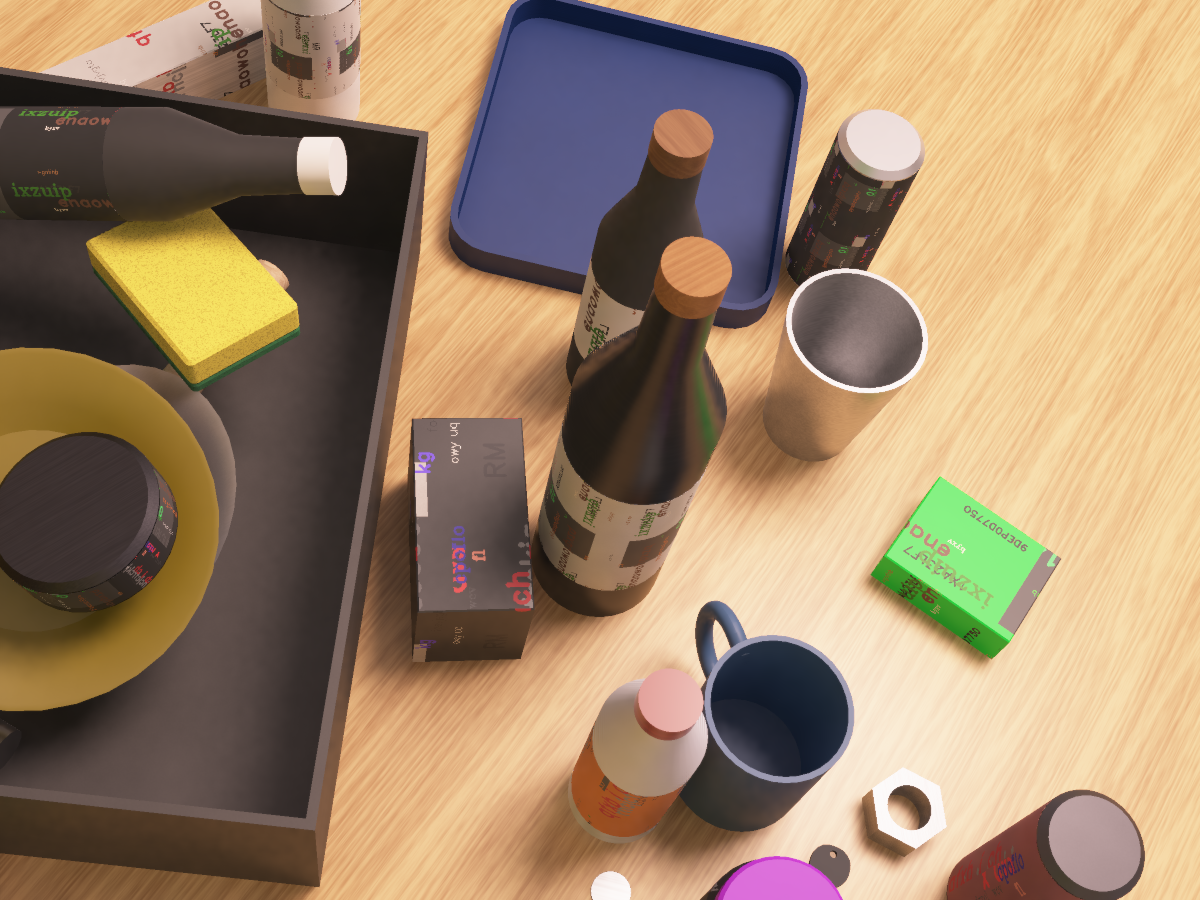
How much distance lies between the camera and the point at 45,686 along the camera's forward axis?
2.504 ft

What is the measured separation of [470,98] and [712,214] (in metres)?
0.18

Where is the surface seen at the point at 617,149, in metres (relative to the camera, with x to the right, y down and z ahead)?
(0.012, -0.203, 1.044)

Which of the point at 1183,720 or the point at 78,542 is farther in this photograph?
the point at 1183,720

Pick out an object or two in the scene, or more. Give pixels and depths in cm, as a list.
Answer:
- sponge (195, 294): 81.7 cm
- box (966, 568): 90.4 cm

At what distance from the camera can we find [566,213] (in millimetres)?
1013

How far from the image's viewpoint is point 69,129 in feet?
2.64

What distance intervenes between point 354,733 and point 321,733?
12.6cm

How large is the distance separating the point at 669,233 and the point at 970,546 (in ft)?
0.88

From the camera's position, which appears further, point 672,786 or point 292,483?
point 292,483

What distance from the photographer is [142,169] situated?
79.5 cm

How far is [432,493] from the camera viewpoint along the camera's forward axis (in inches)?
32.52

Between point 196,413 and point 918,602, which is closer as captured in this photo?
point 196,413

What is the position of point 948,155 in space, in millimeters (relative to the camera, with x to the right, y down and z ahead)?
(245, -207, 1087)

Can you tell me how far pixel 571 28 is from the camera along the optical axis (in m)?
1.09

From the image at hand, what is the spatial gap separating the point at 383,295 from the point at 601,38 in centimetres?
26.6

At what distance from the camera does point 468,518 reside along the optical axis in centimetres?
82.2

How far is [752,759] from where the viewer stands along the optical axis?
2.817ft
